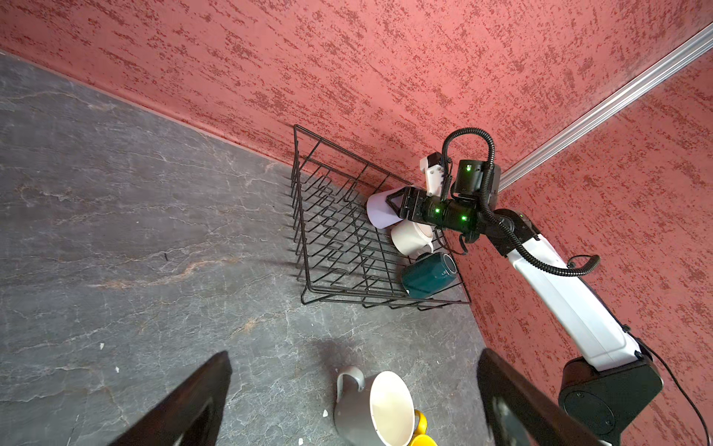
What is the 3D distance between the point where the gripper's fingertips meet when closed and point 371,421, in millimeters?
282

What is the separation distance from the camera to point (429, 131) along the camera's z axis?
0.64m

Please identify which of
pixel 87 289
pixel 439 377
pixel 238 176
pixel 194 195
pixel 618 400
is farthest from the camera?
pixel 439 377

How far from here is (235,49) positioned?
0.42 m

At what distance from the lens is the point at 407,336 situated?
0.57 m

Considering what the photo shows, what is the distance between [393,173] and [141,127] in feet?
1.84

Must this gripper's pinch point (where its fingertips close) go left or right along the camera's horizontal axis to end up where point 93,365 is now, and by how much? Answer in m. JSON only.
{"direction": "left", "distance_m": 0.268}

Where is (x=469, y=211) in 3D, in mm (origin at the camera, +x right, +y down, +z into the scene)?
(207, -17, 449)

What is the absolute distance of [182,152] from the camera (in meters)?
0.45

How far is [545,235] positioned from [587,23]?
0.50 meters

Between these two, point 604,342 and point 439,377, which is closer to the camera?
point 604,342

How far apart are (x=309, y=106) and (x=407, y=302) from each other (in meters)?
0.49

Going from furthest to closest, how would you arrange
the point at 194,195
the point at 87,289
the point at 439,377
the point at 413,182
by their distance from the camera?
the point at 413,182 > the point at 439,377 > the point at 194,195 > the point at 87,289

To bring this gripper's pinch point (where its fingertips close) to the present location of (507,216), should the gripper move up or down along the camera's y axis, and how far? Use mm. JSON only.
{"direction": "up", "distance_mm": 58}

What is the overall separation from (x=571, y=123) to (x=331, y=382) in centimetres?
91.3

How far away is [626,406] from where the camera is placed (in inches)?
12.00

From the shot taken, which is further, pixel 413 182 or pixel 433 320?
pixel 413 182

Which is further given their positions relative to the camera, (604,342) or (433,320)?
(433,320)

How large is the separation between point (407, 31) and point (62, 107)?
1.807 feet

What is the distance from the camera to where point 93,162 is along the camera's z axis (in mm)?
352

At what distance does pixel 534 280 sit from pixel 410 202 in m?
0.25

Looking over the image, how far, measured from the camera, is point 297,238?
1.690ft

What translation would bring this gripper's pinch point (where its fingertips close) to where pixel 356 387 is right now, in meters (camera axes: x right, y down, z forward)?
(0.005, 0.166, 0.256)

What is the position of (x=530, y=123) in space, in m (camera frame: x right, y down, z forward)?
(0.495, -0.255, 0.701)

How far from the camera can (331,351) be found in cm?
43.6

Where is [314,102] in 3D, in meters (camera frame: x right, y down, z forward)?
(-0.082, -0.232, 0.522)

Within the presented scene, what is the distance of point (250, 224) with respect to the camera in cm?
46.2
